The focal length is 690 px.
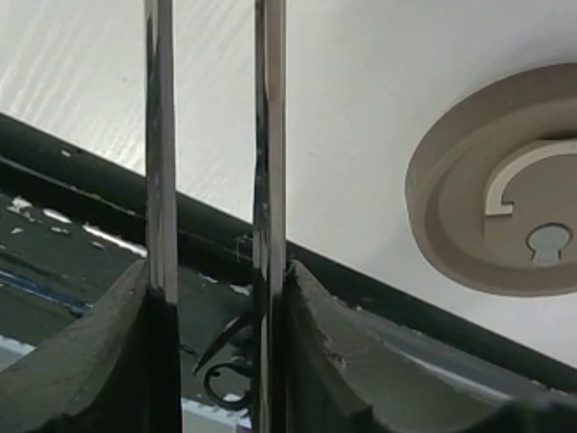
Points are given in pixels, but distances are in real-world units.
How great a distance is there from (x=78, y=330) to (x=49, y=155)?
0.23 meters

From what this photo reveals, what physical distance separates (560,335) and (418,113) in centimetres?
17.7

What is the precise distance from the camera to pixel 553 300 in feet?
1.19

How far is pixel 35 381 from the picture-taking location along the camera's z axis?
8.0 cm

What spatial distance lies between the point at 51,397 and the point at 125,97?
0.21m

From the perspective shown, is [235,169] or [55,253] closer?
[235,169]

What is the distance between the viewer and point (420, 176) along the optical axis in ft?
0.94

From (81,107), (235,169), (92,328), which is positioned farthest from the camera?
(235,169)

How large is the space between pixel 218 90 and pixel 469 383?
0.834 ft

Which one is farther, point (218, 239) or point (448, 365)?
point (448, 365)

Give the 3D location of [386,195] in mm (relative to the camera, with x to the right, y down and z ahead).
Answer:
(43, -10, 310)

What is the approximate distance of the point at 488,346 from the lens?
406 millimetres

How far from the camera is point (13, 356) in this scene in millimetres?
406

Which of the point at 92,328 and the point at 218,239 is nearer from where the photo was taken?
the point at 92,328

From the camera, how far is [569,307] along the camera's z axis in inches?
14.42

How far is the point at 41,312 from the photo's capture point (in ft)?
1.21

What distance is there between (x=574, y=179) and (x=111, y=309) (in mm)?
223

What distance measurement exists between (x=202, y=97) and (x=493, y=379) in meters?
0.26

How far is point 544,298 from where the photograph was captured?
36.1 cm

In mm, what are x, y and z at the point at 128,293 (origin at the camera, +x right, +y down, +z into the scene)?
(-28, 13, 117)

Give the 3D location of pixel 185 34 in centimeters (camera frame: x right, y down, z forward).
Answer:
(-3.9, -6.8, 25.1)

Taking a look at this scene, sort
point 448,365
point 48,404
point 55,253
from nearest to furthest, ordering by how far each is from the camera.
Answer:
point 48,404
point 55,253
point 448,365

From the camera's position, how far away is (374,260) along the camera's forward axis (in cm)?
34.2
